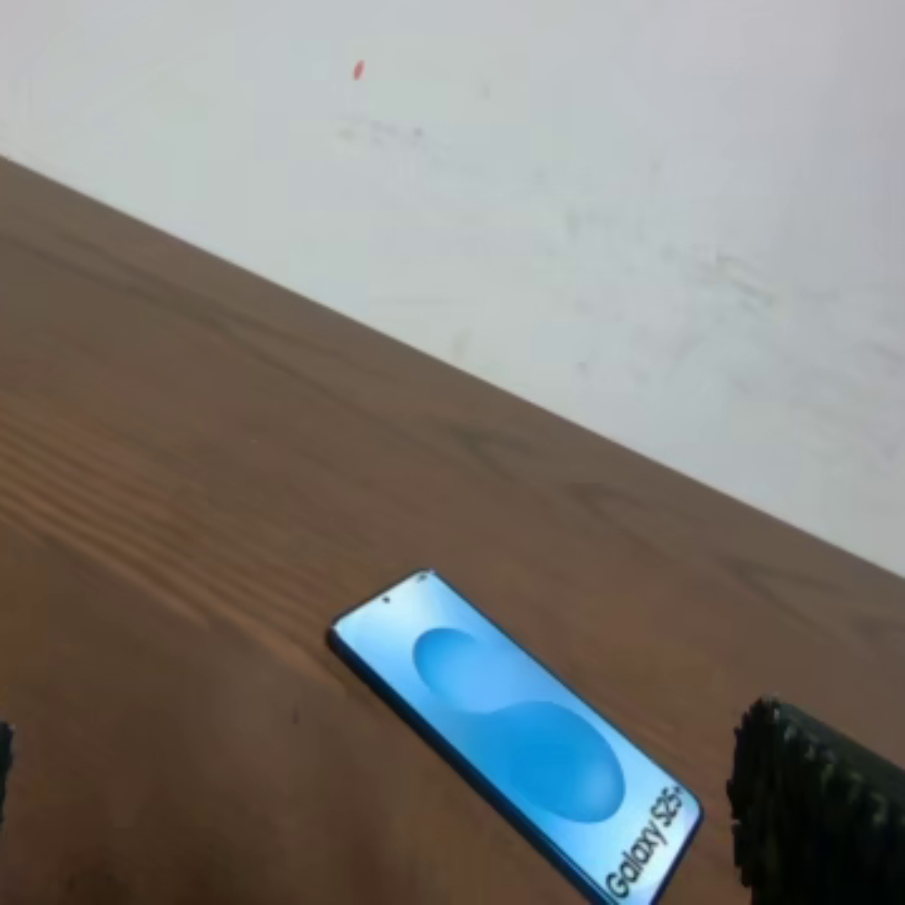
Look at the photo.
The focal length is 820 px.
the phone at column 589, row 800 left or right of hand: right
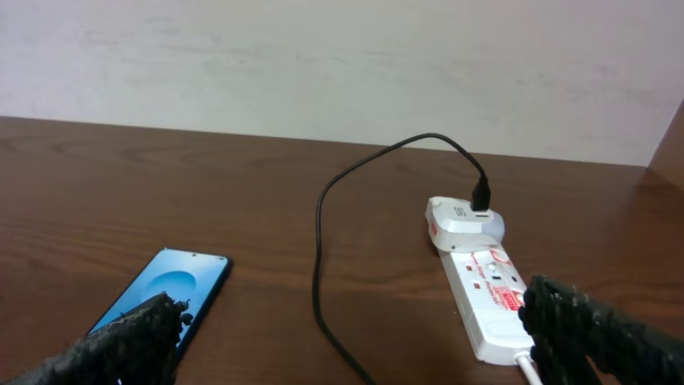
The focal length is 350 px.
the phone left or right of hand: left
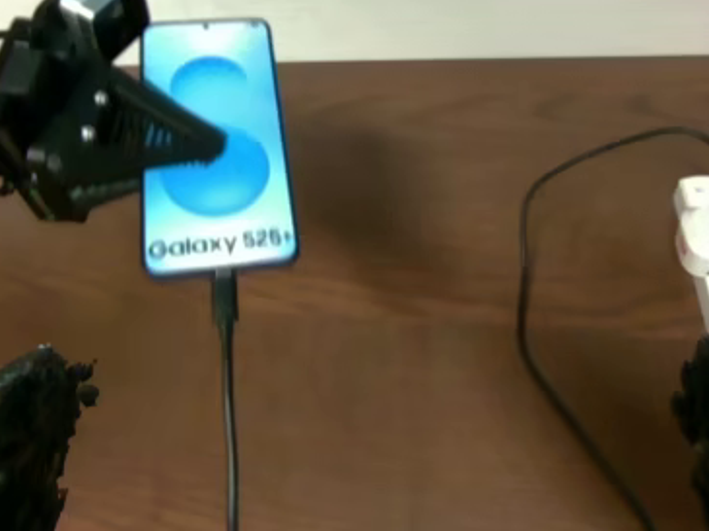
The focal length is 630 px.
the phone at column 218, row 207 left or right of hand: left
